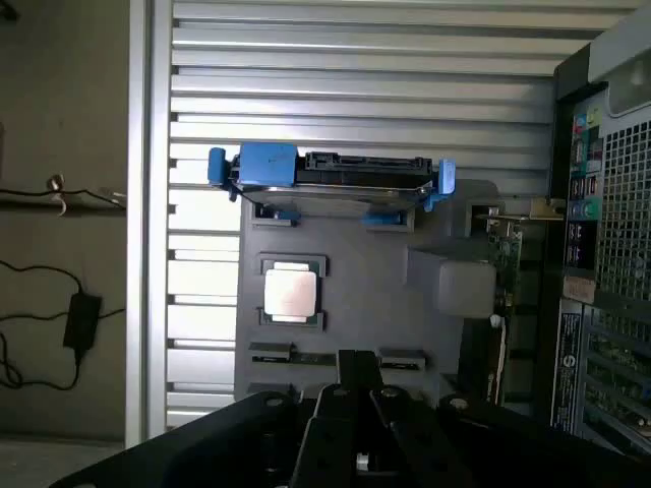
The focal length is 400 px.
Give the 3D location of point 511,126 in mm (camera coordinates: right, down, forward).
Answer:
(160, -105, 340)

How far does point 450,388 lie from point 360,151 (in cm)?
20.9

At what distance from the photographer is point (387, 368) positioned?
1.090 feet

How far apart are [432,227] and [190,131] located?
0.739ft

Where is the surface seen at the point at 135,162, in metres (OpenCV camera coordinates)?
(-0.165, -0.076, 0.347)

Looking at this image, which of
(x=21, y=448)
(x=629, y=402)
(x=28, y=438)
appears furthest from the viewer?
(x=28, y=438)

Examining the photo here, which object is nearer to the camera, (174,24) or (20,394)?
(174,24)

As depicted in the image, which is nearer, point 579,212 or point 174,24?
point 579,212

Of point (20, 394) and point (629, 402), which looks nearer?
point (629, 402)

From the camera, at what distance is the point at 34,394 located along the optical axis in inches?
48.56

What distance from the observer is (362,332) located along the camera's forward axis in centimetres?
34.2

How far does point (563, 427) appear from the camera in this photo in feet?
1.078

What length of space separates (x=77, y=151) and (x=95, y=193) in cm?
13.5

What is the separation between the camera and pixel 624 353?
27.8cm

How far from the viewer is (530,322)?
13.61 inches

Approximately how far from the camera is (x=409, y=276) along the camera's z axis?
32.9 centimetres

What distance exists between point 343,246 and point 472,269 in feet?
0.495

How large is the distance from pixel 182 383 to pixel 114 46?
1189mm

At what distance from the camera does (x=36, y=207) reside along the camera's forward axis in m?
1.199

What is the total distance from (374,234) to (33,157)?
4.220 feet

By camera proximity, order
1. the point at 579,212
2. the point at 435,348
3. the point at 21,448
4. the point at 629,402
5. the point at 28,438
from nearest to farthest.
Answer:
the point at 629,402
the point at 579,212
the point at 435,348
the point at 21,448
the point at 28,438

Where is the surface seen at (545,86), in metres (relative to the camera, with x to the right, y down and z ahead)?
(0.188, -0.138, 0.337)

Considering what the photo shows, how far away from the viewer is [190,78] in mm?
348
